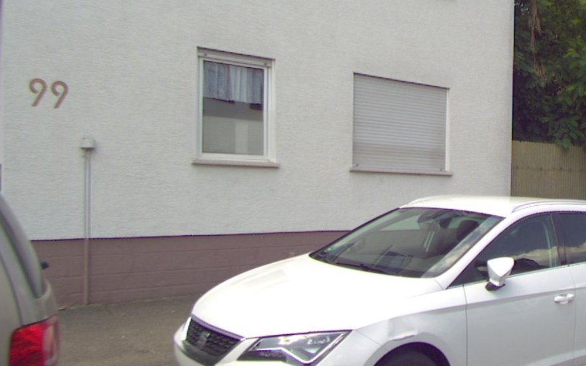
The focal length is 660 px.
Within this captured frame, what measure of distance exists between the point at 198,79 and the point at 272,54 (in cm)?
108

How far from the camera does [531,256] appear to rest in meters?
4.56

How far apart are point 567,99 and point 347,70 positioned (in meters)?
5.51

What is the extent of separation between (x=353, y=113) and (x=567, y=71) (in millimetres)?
5753

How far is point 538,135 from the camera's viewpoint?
43.1 feet

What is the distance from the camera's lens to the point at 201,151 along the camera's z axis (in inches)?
345

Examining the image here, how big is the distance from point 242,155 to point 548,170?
6.50 m

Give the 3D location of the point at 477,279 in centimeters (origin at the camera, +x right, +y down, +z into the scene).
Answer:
(118, 60, 409)

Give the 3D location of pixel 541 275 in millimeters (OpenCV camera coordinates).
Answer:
(1660, 603, 4202)

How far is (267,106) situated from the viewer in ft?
30.3

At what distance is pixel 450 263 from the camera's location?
3.89m

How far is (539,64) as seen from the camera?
13.0 meters

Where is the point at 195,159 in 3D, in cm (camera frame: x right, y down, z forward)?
(-116, -28, 857)

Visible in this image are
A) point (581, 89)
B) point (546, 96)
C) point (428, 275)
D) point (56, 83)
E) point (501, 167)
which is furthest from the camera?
point (546, 96)

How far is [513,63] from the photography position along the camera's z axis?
11.6 metres

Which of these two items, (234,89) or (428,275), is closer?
(428,275)

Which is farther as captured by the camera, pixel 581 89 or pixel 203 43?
pixel 581 89

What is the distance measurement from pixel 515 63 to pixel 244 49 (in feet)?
18.6

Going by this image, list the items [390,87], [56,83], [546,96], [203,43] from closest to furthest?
[56,83] < [203,43] < [390,87] < [546,96]

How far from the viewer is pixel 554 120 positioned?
42.4ft

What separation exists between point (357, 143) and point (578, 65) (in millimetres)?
6340

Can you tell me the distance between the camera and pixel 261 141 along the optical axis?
932cm

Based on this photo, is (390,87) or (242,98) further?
(390,87)
